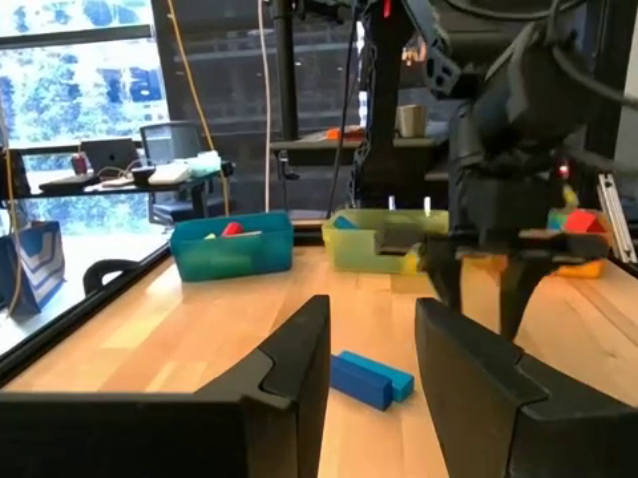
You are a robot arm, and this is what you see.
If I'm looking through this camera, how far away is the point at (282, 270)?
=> ~672 millimeters.
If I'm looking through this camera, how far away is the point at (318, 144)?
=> ~1159 millimeters.
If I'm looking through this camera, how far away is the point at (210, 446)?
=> ~36 millimeters.
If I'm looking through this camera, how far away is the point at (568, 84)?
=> ~287 millimeters.
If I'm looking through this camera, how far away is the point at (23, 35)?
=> ~3154 millimeters.
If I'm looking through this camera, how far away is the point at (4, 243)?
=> ~2622 millimeters.
